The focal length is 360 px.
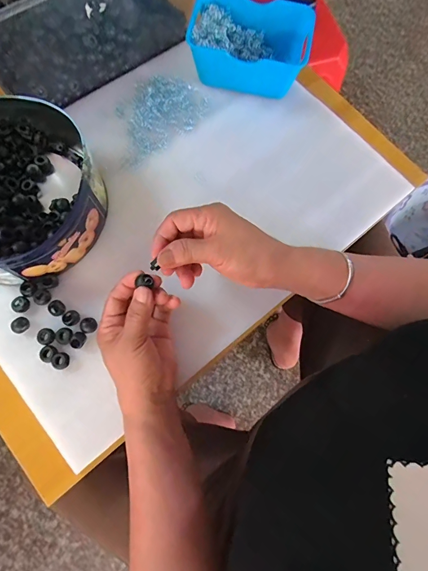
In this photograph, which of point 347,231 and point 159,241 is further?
point 347,231

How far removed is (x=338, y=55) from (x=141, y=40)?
53.3 cm

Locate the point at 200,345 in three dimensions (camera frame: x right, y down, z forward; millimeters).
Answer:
(-15, 66, 392)

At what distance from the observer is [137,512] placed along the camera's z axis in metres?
0.309

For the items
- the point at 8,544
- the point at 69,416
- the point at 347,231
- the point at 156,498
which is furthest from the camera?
the point at 8,544

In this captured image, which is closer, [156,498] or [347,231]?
[156,498]

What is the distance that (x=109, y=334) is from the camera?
34.8 centimetres

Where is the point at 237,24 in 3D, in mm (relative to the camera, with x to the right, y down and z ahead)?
(31, -345, 468)

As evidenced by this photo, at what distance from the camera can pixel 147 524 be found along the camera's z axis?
30.4 cm

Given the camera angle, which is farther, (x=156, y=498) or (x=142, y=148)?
(x=142, y=148)

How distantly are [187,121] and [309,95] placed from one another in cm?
17.4

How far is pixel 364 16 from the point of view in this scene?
113.3 cm

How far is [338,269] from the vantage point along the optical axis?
0.333m

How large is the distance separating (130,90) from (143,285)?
0.298m

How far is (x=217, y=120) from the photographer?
47.4 cm

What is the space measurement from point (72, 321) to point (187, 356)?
128mm

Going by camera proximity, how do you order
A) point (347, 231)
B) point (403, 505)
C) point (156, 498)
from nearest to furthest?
point (403, 505) < point (156, 498) < point (347, 231)

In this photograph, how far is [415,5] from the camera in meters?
1.119

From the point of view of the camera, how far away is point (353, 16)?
44.71 inches

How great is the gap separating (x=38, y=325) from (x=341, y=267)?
324mm

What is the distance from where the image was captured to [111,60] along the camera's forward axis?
1.533ft

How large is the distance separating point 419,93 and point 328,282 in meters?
1.126

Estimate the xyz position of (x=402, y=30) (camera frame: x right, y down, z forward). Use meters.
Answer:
(0.609, -0.826, 1.132)
